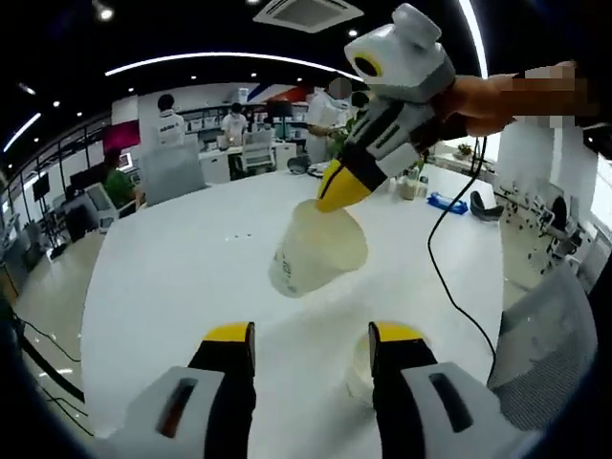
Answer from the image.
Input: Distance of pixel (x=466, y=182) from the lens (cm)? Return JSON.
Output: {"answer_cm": 117.8}
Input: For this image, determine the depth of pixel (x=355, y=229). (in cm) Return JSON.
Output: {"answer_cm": 18.2}
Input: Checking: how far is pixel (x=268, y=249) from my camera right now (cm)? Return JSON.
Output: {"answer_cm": 46.1}
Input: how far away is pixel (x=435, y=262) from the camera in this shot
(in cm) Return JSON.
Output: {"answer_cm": 40.1}
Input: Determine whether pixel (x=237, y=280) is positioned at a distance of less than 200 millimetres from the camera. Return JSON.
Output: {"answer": false}
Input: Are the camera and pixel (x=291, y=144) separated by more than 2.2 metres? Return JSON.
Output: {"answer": true}
